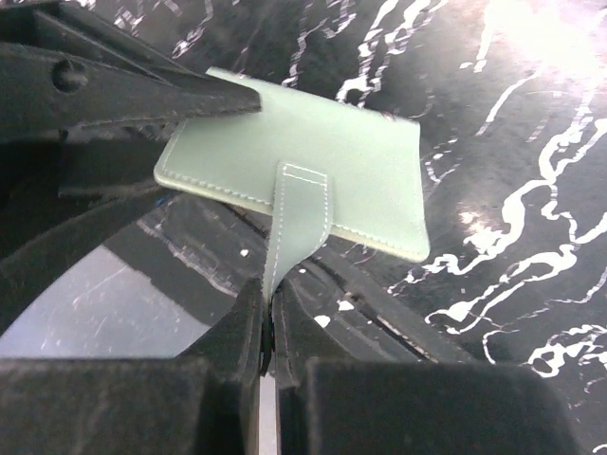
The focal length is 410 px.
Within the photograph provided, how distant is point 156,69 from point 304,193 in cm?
7.0

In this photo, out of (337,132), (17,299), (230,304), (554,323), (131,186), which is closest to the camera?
(17,299)

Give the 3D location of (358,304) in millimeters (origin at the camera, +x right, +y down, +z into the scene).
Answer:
(46, 65, 351)

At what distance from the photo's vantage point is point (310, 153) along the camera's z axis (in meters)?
0.167

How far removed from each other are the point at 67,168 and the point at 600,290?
333 millimetres

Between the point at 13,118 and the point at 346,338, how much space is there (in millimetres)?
320

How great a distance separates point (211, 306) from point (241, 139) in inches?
10.14

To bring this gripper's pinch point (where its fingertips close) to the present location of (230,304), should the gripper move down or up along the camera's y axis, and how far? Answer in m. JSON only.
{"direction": "down", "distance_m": 0.051}

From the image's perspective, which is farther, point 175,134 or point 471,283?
point 471,283

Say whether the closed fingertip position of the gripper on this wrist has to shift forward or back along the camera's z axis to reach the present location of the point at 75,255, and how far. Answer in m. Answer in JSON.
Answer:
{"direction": "back", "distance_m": 0.023}

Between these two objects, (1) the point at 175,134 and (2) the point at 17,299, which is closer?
(2) the point at 17,299

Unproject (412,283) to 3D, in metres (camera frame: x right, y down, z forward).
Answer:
(0.084, 0.044, 0.327)

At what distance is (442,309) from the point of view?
0.330 m

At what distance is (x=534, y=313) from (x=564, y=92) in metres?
0.156

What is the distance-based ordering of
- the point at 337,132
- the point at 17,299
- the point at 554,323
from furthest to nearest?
1. the point at 554,323
2. the point at 337,132
3. the point at 17,299

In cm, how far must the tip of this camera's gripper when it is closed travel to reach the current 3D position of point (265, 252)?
20.3

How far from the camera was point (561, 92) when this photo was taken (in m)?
0.253

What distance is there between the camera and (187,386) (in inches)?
1.27

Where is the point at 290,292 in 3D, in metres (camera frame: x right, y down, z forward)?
(-0.004, 0.020, 0.125)

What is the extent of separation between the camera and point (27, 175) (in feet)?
0.430

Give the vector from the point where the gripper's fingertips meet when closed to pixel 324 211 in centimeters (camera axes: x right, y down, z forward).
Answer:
(2.0, -2.6, -0.5)

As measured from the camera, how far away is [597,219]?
27.7cm

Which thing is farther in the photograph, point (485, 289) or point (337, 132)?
point (485, 289)

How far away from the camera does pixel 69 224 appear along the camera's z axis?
11.8 centimetres

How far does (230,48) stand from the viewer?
286 millimetres

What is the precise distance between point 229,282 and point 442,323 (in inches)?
7.19

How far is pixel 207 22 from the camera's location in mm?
283
